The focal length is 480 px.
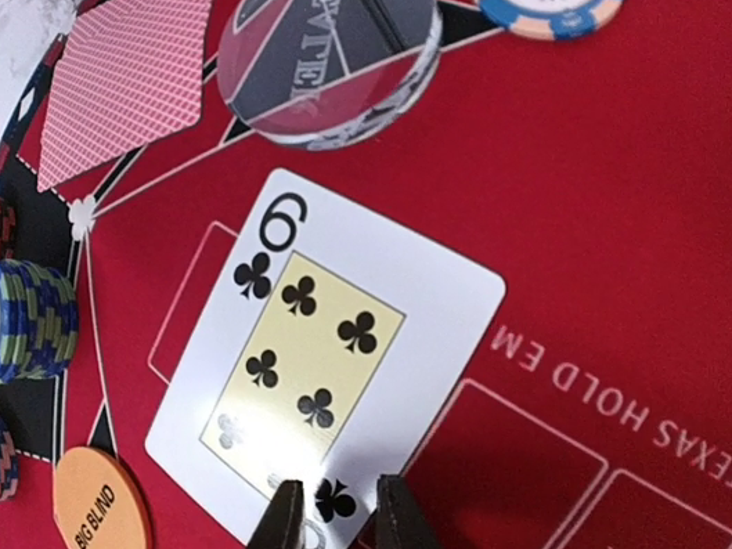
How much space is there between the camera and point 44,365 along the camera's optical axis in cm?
12.8

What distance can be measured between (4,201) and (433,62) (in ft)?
0.59

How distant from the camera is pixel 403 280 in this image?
10.1 centimetres

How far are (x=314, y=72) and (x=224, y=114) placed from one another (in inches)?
1.28

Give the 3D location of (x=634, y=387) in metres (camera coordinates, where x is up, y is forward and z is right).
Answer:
(-0.022, 0.082, 0.053)

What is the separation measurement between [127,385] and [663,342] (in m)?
0.14

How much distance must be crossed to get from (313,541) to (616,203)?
3.94 inches

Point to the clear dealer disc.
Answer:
(327, 40)

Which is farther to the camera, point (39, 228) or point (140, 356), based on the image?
point (39, 228)

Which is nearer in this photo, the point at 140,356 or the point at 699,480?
the point at 699,480

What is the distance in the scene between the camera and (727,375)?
0.246 feet

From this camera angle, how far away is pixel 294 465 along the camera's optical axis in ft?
0.34

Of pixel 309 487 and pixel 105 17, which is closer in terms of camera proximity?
pixel 309 487

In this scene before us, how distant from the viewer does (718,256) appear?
0.08m

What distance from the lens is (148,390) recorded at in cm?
12.3

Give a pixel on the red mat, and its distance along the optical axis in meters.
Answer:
(624, 206), 0.086 meters

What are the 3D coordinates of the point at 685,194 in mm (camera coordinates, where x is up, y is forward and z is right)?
(16, 82, 65)

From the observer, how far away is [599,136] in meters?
0.09

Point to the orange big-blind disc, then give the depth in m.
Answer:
[103, 517], 0.121 m

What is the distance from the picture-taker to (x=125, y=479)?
0.394 feet
